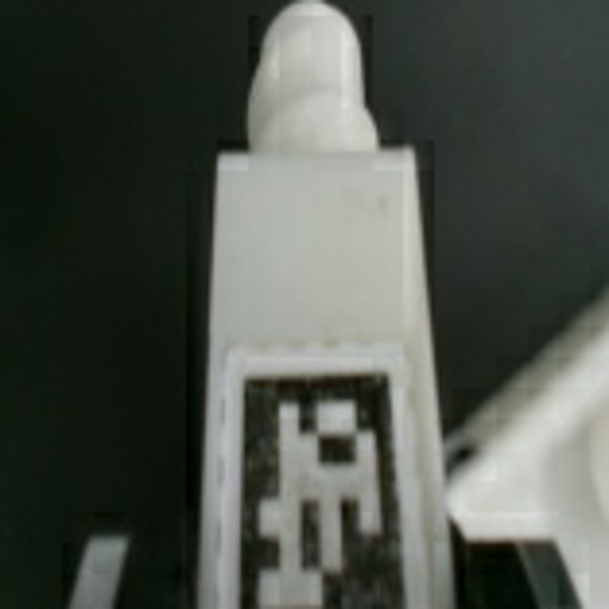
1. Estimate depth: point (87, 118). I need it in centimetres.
Somewhere near 17.8 centimetres.
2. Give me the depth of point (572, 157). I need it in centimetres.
Looks like 18.7 centimetres.
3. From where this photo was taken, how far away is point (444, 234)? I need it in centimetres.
About 18.2 centimetres.
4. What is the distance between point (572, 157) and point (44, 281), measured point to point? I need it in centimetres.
Just about 15.7 centimetres.
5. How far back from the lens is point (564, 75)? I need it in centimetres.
18.8 centimetres from the camera.
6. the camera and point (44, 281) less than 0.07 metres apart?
no
